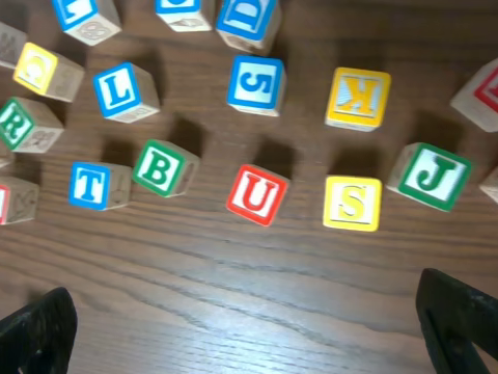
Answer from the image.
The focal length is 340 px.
Operator: Suppose someone at the camera is told the green cube at x=431, y=171 is leftward of the yellow-topped end cube at x=353, y=202. Were they told the truth? Format: JSON
Robot: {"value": "no"}
Operator: Which way should the green cube at x=431, y=171 slide to get closer to the centre of the photo, right or left? Format: JSON
Robot: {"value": "left"}
Operator: Would shoving the yellow-topped end cube at x=353, y=202 leftward bring it closer to the middle of the picture? Format: JSON
Robot: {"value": "yes"}
